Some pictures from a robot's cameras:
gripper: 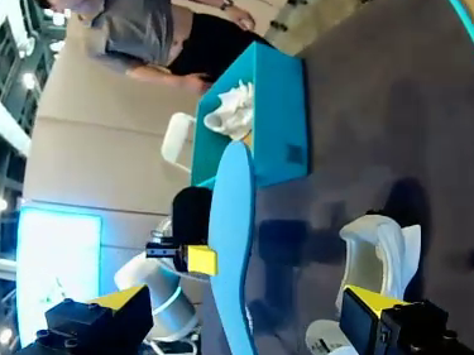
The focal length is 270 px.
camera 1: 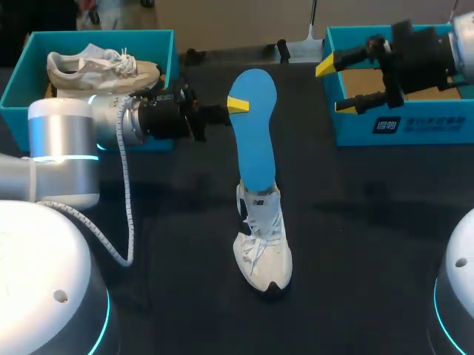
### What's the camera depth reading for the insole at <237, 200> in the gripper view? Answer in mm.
About 220 millimetres

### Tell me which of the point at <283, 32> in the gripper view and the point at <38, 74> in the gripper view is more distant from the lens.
The point at <38, 74> in the gripper view

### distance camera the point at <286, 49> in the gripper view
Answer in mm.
About 2099 millimetres

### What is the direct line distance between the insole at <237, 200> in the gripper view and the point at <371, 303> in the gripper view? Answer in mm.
About 148 millimetres

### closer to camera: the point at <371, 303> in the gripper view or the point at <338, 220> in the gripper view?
The point at <371, 303> in the gripper view

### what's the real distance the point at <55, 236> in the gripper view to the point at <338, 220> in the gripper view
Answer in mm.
About 1802 millimetres

